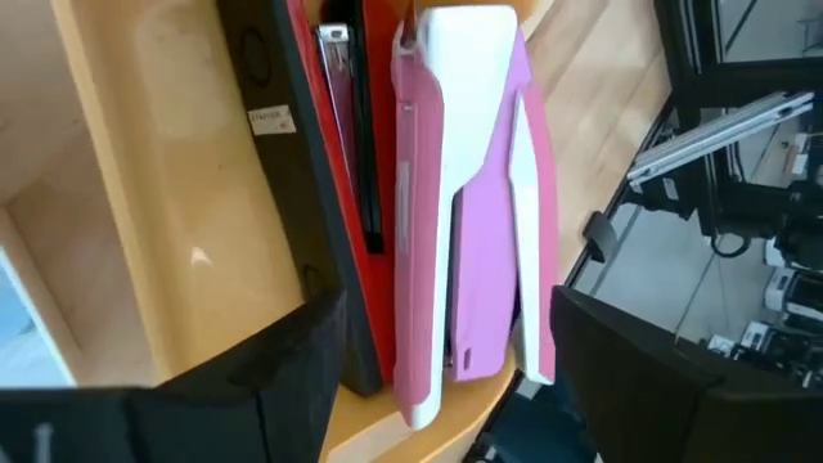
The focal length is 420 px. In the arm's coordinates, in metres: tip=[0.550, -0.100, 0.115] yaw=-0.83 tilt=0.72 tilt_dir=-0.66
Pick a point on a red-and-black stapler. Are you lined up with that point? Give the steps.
Red-and-black stapler: pixel (347, 193)
Spot straight below the gripper: (310, 247)
Offset right in the picture ≈ 0.010 m
Offset up in the picture ≈ 0.023 m
Picture right, in the arm's axes = (cos(yaw), sin(yaw)) = (cos(-0.83), sin(-0.83)) = (0.675, -0.738)
Picture up, in the arm's axes = (-sin(yaw), cos(yaw)) = (0.738, 0.675)
Move = offset right × picture right + offset up × picture up = 0.010 × (0.675, -0.738) + 0.023 × (0.738, 0.675) = (0.024, 0.008) m
Goal = tip + move = (0.550, -0.100) + (0.024, 0.008) = (0.574, -0.092) m
Length of the move = √(0.024² + 0.008²) = 0.025 m
Lined up (within 0.02 m)? 0.025 ≥ 0.02, so no
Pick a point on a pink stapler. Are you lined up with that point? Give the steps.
Pink stapler: pixel (463, 206)
Spot straight below the gripper: (310, 247)
Offset right in the picture ≈ 0.041 m
Offset up in the picture ≈ 0.018 m
Picture right, in the arm's axes = (cos(yaw), sin(yaw)) = (cos(-0.83), sin(-0.83)) = (0.675, -0.738)
Picture up, in the arm's axes = (-sin(yaw), cos(yaw)) = (0.738, 0.675)
Move = offset right × picture right + offset up × picture up = 0.041 × (0.675, -0.738) + 0.018 × (0.738, 0.675) = (0.041, -0.018) m
Goal = tip + move = (0.550, -0.100) + (0.041, -0.018) = (0.591, -0.118) m
Length of the move = √(0.041² + (-0.018)²) = 0.045 m
Lined up (within 0.02 m)? 0.045 ≥ 0.02, so no
